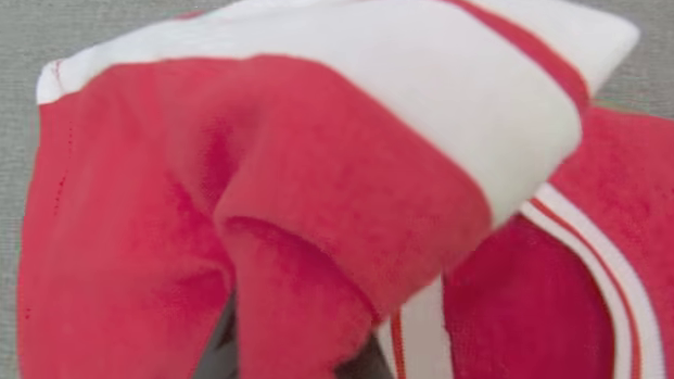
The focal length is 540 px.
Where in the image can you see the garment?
[302, 180]

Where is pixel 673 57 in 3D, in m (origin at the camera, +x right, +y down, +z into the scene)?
(0.123, -0.048, 0.202)

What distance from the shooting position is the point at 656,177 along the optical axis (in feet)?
0.496

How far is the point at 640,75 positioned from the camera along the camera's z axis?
19.9 centimetres

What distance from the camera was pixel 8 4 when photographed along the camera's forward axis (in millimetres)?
227

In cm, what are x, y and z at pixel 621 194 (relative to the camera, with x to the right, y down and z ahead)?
(7.7, 0.1, 14.9)

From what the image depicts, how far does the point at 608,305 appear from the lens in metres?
0.144

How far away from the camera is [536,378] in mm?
146

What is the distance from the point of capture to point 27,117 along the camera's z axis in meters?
0.205

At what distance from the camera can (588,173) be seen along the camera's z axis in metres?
0.150

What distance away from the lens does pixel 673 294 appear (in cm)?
14.5
